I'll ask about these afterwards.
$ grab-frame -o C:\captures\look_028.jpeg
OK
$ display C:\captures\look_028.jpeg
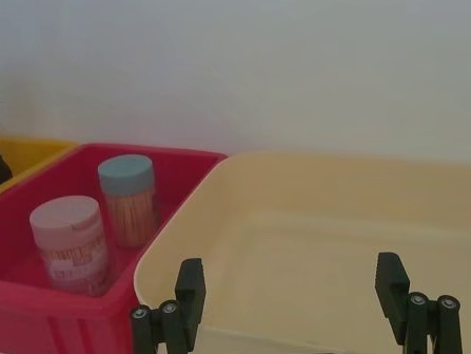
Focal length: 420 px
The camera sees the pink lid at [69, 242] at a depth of 318 mm.
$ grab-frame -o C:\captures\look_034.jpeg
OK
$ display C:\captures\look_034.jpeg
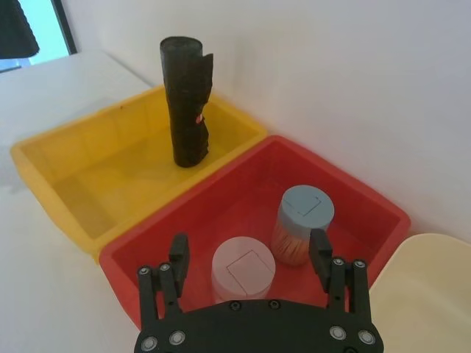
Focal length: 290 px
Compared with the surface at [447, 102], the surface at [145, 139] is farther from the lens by 202 mm.
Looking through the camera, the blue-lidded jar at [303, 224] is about 255 mm away.
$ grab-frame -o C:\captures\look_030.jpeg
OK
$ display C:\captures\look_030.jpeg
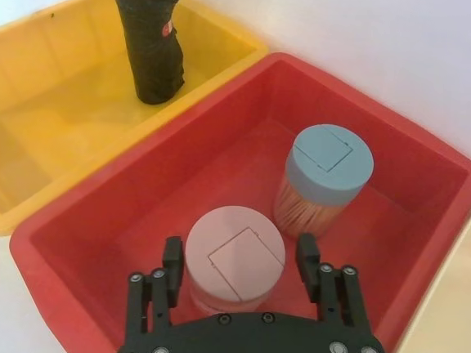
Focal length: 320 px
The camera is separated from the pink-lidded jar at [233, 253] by 156 mm.
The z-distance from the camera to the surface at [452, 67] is 207 mm.
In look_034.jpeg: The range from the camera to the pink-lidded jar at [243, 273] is 220 mm.
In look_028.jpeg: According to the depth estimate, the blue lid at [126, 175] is 385 mm from the camera.
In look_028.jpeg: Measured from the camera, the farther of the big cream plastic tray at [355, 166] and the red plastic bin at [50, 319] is the big cream plastic tray.
